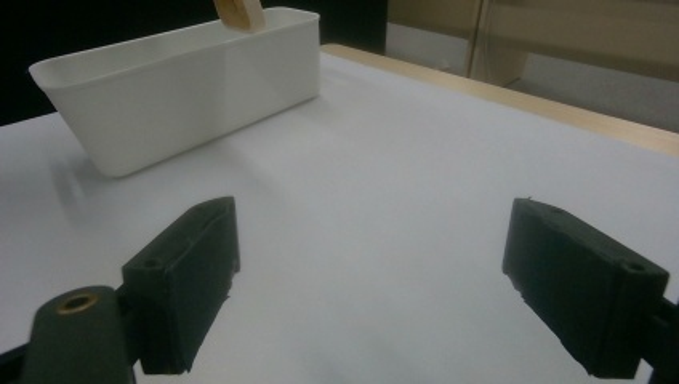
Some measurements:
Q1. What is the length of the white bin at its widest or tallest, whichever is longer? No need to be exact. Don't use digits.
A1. Twenty-six centimetres

